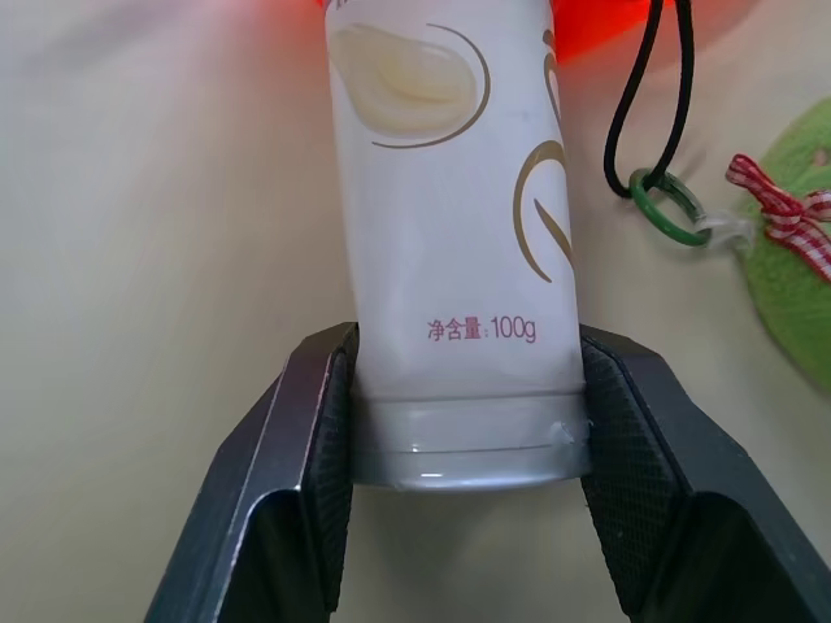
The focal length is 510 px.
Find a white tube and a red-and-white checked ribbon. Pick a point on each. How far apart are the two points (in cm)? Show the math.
White tube: at (469, 379), depth ≈ 7.7 cm
Red-and-white checked ribbon: at (792, 217), depth ≈ 11.2 cm
Gap in the image plane ≈ 8.2 cm
Depth gap = 11.2 − 7.7 = 3.5 cm
Total distance = √(gap in the image plane² + depth gap²) = √(8.2² + 3.5²) = 8.9 cm
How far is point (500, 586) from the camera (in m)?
0.087
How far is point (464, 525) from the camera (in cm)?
9.0
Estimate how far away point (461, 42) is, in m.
0.090
